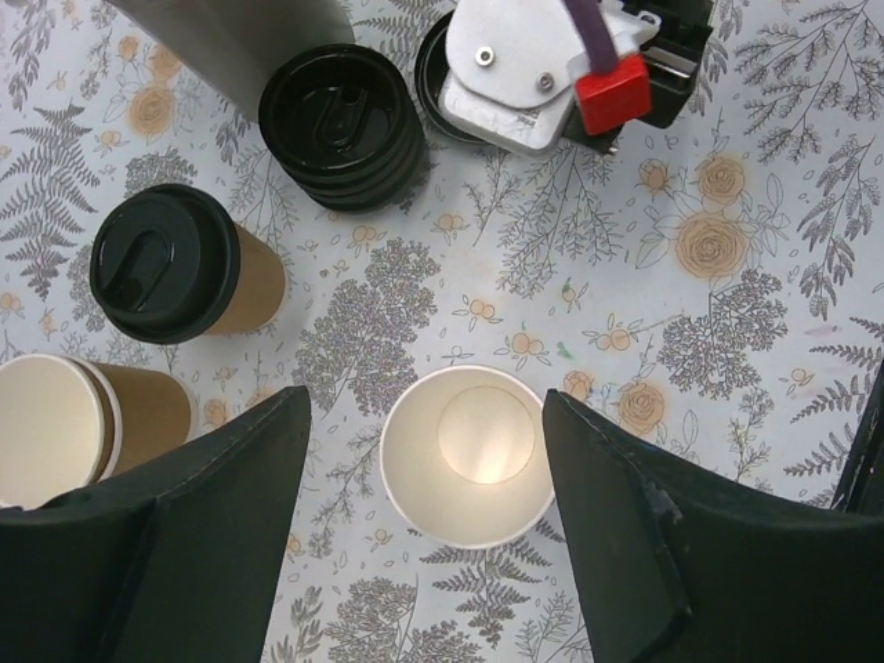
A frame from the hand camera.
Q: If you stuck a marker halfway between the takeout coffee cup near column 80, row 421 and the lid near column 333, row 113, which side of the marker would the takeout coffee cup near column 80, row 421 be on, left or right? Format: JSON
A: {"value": "left"}
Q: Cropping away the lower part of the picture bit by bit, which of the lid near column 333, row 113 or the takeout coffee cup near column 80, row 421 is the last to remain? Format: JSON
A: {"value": "the lid"}
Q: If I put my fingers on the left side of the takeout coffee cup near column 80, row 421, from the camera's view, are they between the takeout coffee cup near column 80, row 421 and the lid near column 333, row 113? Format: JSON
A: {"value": "no"}
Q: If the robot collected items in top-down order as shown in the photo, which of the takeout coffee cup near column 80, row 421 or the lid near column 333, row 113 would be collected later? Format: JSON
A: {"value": "the takeout coffee cup"}
